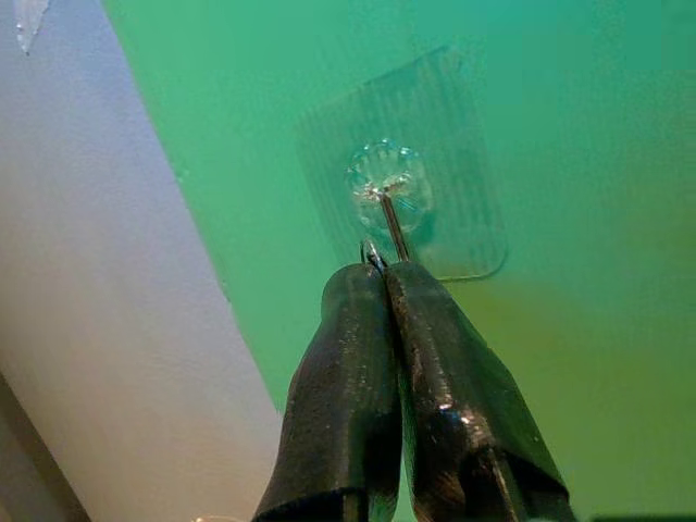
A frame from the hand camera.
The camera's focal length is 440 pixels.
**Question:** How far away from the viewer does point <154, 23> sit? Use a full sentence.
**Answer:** Measured from the camera, point <154, 23> is 15 centimeters away.

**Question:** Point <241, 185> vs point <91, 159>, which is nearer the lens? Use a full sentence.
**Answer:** Between point <91, 159> and point <241, 185>, the nearer to the camera turns out to be point <241, 185>.

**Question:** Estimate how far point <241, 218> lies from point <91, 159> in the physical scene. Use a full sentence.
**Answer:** A string stretched from point <91, 159> to point <241, 218> would measure 12 centimeters.

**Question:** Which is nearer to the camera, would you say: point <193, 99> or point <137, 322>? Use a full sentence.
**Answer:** Between point <193, 99> and point <137, 322>, the one more in the foreground is point <193, 99>.

